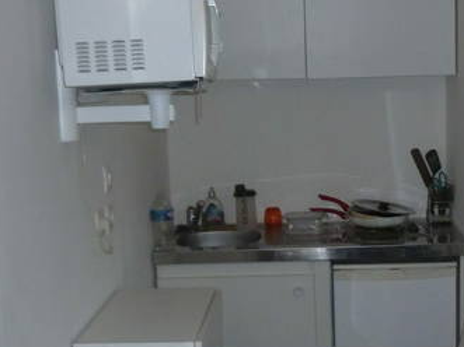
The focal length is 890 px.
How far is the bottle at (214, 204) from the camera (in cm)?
385.4
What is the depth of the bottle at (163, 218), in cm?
349.3
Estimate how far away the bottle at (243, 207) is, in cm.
394.3
